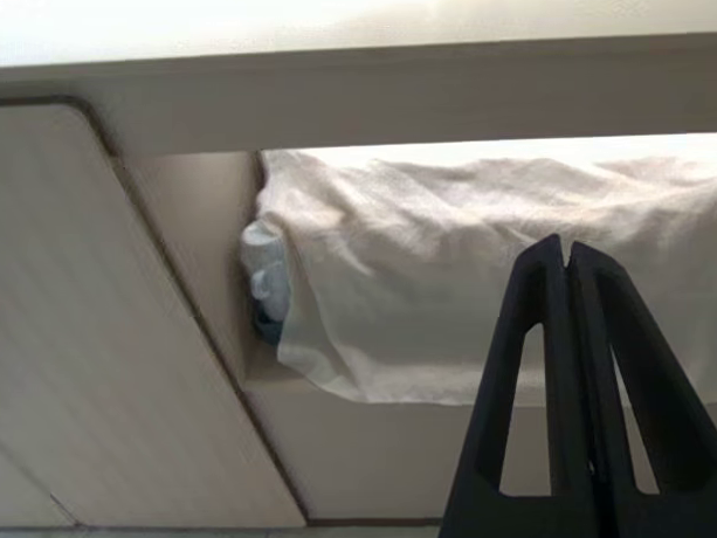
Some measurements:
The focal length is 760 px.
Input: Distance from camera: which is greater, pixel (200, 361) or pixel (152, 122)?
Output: pixel (200, 361)
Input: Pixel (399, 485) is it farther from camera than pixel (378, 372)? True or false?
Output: true
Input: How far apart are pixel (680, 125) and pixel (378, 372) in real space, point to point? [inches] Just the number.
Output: 21.1
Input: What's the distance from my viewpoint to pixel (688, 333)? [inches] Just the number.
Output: 36.0
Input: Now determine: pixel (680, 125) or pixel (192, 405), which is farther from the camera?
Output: pixel (192, 405)
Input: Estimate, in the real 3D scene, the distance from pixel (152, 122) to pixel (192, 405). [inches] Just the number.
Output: 18.1
